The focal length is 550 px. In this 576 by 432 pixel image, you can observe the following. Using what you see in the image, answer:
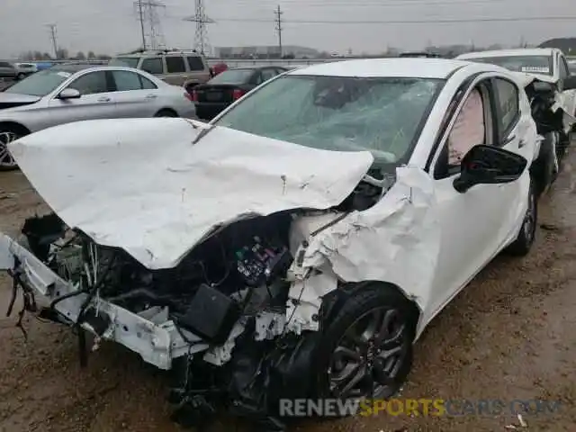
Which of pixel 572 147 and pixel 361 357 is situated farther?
pixel 572 147

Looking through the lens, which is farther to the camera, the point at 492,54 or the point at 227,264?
the point at 492,54

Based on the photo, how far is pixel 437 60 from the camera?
12.9 ft

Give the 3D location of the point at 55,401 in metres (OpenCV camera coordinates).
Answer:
(-1.25, 1.00, 2.95)

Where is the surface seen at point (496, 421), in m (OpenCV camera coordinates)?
(1.08, 1.07, 2.86)

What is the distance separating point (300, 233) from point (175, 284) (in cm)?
66

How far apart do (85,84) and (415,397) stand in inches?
332

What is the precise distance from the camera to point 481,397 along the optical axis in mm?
3047

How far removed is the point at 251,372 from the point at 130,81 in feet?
29.6

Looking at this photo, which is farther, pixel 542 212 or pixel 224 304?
pixel 542 212

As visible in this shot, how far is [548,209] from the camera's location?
21.7 feet

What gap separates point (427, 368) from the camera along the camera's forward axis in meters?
3.29

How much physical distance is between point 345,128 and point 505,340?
5.74ft

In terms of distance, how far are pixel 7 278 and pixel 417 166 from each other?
342 centimetres

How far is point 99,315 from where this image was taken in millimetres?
2514

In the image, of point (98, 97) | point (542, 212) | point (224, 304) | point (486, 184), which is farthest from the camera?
point (98, 97)

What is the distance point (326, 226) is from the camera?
2439 millimetres

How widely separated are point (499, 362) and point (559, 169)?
6.09 meters

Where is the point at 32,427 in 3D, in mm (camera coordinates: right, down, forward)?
(-1283, 1066, 2768)

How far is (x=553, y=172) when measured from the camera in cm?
625

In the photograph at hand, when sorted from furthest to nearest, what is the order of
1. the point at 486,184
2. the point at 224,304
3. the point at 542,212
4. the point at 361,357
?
the point at 542,212, the point at 486,184, the point at 361,357, the point at 224,304

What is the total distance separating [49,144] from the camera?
3.11 m

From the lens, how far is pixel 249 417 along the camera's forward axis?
7.95 ft
